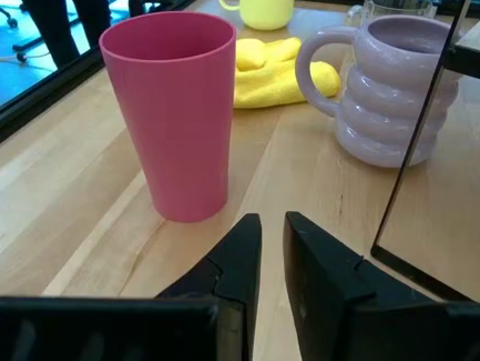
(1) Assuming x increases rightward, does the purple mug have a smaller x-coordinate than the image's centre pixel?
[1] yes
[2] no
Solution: 2
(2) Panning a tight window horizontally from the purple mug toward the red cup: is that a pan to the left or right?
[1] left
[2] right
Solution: 1
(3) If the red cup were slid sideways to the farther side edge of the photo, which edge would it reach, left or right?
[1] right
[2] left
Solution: 1
